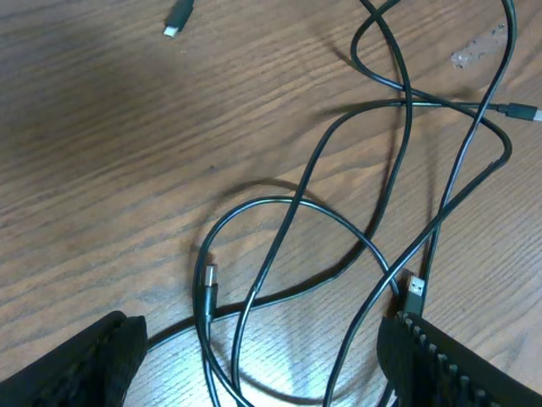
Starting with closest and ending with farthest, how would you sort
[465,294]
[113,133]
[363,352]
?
1. [113,133]
2. [363,352]
3. [465,294]

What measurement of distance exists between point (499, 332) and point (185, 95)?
30.6 centimetres

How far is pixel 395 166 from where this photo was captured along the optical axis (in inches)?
11.21

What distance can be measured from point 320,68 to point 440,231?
0.159 meters

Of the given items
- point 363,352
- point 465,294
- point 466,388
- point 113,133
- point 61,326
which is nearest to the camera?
point 466,388

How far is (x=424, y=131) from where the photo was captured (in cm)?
29.9

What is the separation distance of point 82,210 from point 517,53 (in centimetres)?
38.8

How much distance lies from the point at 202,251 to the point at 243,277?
0.033m

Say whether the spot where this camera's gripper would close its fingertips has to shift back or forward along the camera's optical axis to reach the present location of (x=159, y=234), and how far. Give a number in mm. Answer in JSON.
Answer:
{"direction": "forward", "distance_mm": 138}

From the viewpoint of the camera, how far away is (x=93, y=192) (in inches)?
8.84

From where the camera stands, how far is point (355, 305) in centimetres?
26.5

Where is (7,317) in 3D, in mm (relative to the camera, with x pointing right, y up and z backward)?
(-151, -65, -204)

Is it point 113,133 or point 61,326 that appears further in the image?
point 113,133

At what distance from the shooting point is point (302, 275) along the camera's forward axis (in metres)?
0.257

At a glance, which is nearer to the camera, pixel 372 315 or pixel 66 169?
pixel 66 169

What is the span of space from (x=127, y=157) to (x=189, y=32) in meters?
0.099

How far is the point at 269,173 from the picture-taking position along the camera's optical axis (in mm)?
258

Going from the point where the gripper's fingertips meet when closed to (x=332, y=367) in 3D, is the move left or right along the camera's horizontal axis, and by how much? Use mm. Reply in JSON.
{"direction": "right", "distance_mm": 46}

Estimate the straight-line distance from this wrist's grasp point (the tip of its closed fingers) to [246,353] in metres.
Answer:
0.159

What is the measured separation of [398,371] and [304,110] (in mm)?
209

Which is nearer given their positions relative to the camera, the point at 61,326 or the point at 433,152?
the point at 61,326

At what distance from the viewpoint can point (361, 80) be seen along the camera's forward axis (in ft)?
0.945

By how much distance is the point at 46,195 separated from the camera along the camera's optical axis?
0.217 metres

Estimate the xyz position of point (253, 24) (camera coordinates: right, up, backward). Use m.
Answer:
(-0.013, 0.131, -0.268)

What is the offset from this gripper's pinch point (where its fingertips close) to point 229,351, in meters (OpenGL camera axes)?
(-0.024, -0.062, -0.142)

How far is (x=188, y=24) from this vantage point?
25.4 cm

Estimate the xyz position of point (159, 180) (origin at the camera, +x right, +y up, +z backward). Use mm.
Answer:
(-72, 15, -237)
